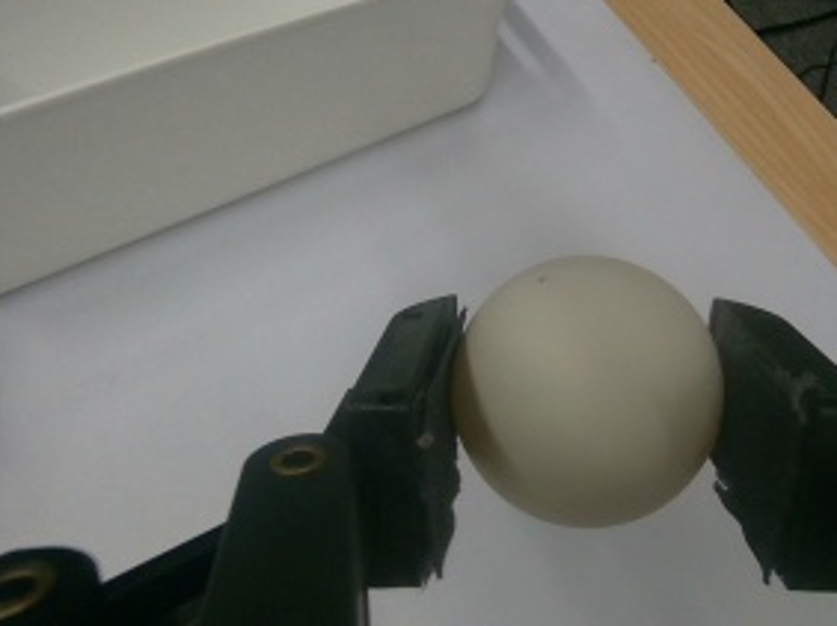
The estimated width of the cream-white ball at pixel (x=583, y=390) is 1.5 in.
